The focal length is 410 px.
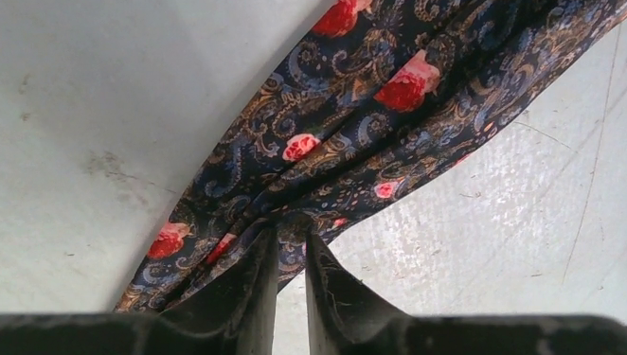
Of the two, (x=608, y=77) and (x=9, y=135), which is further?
(x=608, y=77)

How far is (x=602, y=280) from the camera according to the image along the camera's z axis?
246 millimetres

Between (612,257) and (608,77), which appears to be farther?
(612,257)

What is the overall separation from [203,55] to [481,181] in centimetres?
11.8

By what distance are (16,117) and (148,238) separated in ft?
0.18

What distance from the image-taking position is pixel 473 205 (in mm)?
173

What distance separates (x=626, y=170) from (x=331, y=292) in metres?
0.17

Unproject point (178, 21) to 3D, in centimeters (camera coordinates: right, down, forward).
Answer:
(-3.4, -3.9, 10.1)

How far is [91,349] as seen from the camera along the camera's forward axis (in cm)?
3.1

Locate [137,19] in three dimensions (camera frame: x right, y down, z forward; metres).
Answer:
(-0.043, -0.038, 0.098)

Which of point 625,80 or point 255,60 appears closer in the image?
point 255,60

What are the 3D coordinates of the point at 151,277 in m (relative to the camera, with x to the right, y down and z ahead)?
(-0.058, 0.036, 0.142)

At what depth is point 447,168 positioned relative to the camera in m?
0.15

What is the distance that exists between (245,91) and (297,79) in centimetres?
1.5

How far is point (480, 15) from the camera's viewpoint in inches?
4.65

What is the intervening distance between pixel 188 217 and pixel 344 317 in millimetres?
77

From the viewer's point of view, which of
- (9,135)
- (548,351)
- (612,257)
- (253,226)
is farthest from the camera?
(612,257)

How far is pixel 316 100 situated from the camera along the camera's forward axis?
120mm

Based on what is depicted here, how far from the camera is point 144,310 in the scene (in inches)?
5.88

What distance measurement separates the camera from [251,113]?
0.12 metres

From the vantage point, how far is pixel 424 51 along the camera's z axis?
12.0cm

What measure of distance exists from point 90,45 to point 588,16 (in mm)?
137

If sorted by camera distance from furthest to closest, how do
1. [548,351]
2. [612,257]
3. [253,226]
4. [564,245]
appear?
1. [612,257]
2. [564,245]
3. [253,226]
4. [548,351]
